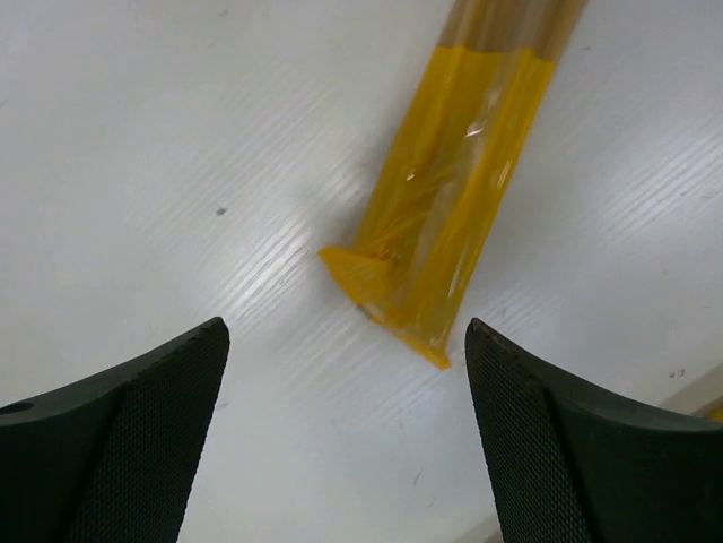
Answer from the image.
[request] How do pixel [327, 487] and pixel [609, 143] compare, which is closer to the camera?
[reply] pixel [609, 143]
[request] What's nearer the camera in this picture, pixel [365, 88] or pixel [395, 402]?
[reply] pixel [365, 88]
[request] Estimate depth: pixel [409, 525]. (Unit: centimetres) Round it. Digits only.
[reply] 28
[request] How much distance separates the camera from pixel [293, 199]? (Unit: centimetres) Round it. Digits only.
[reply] 24
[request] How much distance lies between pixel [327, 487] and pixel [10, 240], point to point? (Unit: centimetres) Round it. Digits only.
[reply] 23
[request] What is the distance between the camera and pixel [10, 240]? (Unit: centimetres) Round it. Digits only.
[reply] 25
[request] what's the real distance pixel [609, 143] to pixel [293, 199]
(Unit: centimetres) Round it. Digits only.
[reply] 16
